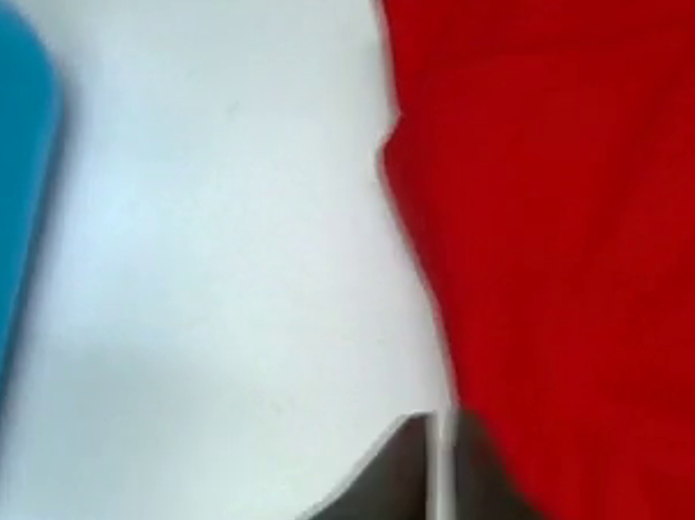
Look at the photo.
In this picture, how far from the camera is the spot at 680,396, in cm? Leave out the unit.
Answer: 27.9
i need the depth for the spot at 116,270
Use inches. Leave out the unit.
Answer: 16.1
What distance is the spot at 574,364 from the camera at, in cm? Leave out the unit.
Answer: 29.6
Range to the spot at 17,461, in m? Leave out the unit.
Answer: 0.407
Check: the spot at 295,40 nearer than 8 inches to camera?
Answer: No
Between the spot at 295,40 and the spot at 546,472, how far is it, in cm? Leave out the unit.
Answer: 21.7
